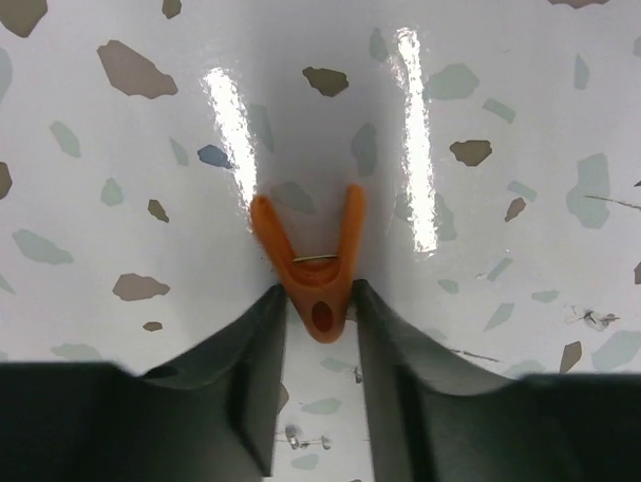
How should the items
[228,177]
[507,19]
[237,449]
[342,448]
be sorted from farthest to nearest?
[342,448] > [228,177] > [507,19] > [237,449]

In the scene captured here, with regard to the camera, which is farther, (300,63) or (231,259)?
(231,259)

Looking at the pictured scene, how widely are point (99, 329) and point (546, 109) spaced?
0.570 feet

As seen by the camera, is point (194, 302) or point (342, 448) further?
point (342, 448)

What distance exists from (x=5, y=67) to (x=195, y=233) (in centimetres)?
7.0

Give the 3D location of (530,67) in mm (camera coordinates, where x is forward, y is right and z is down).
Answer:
(115, 59, -49)

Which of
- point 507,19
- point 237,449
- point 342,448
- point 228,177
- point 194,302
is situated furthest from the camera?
point 342,448

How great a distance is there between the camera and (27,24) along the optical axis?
0.113 meters

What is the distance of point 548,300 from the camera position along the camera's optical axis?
0.496 ft

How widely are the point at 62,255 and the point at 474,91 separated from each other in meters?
0.146

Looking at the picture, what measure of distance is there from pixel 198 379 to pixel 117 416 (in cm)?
3.6

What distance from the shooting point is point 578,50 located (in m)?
0.113

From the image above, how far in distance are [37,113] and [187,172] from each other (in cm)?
4.6

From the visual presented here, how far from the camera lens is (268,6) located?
0.360ft

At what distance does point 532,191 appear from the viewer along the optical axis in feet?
0.433

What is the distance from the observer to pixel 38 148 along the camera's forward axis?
0.129m

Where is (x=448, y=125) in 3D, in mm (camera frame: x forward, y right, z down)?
(123, 38, -34)

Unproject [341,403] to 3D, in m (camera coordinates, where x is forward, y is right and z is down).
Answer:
(0.178, 0.009, 0.070)

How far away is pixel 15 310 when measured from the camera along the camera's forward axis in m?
0.158

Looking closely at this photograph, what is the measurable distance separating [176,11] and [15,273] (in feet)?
0.362

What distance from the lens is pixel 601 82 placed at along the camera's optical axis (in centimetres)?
11.7

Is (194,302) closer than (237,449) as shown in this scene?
No

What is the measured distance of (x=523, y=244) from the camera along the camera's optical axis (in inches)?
5.54
